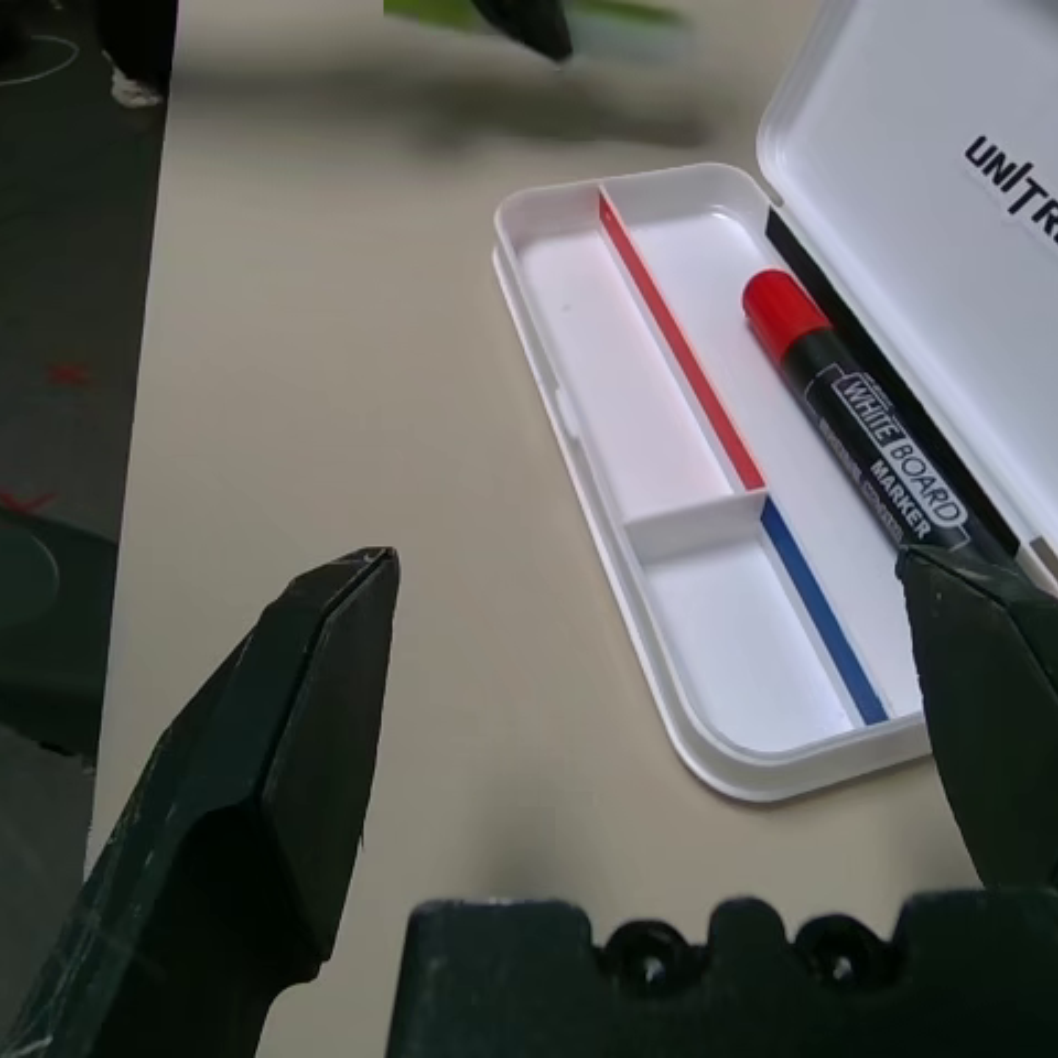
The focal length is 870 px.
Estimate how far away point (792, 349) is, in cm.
22.7
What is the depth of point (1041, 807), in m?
0.08
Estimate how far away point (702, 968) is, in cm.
5.9
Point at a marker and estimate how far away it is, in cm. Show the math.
Location: (915, 505)
Endpoints: (836, 456), (895, 410)
Apparent size = sqrt((895 - 836)^2 + (456 - 410)^2) = 75 px
True size: about 1.7 cm
Distance = focal length * true size / apparent size = 870 * 1.7 / 75 = 19.7 cm
